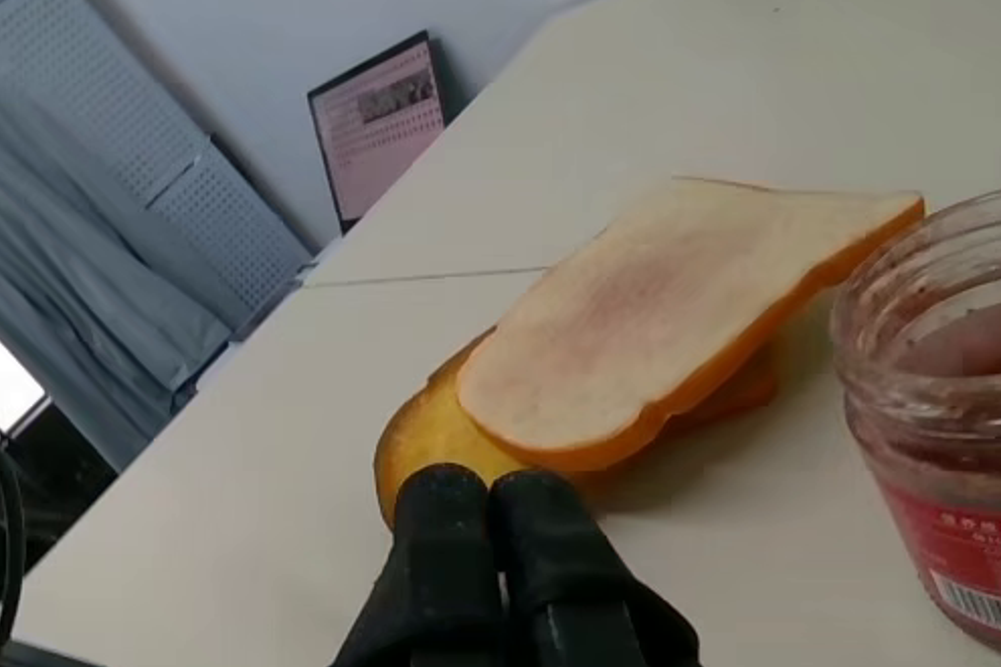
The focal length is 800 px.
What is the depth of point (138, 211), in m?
1.430
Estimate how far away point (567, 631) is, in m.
0.065
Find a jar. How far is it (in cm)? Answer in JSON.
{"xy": [945, 326], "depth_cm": 14.9}
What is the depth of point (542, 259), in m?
0.442
